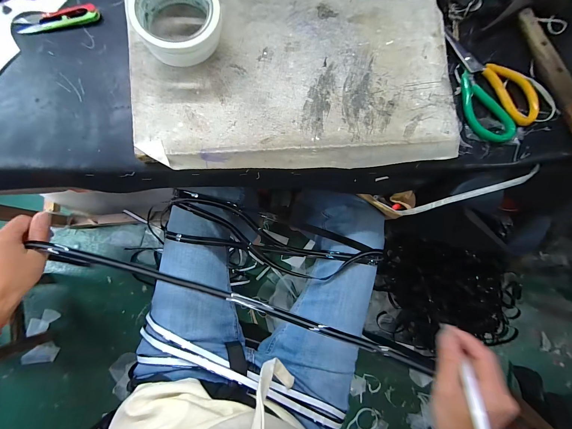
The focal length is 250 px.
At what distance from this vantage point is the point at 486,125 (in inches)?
13.81

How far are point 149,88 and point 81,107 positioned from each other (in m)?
0.10

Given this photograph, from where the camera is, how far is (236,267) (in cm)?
95.3

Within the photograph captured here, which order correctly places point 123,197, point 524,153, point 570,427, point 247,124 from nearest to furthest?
point 247,124 < point 524,153 < point 123,197 < point 570,427

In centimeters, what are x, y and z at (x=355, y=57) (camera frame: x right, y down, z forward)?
(9.0, -20.3, 32.4)

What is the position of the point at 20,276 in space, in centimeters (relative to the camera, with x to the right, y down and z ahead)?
(-33.1, 7.7, 31.3)

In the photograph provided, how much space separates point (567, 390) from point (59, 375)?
1.95m

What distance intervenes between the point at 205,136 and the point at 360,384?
1071 millimetres

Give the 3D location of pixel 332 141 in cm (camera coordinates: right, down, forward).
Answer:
(5.7, -9.0, 30.9)

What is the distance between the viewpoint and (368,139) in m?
0.31

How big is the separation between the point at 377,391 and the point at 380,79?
43.02 inches

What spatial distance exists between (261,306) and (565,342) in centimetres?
142.3

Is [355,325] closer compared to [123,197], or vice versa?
[355,325]

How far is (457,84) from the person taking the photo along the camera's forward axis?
356mm

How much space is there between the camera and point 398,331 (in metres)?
0.98

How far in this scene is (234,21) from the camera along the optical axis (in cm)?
31.4

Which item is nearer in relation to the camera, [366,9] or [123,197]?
[366,9]

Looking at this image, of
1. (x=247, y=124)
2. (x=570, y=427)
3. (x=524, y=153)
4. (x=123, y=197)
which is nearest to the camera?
(x=247, y=124)

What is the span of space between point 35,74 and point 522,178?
66.9 centimetres

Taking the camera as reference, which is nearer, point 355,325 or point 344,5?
point 344,5

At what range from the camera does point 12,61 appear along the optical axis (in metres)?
0.31

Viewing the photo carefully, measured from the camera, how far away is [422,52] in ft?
1.09

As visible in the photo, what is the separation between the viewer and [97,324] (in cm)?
95.2
